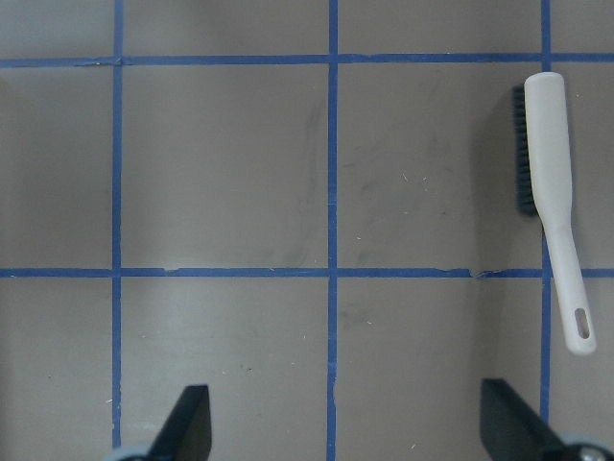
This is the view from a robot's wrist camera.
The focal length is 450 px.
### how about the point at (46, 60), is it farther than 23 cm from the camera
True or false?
True.

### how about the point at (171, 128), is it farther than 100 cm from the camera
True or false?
False.

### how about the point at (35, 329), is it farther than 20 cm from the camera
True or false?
True.

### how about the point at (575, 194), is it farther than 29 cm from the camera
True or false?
True.

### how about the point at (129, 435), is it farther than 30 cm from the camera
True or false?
True.

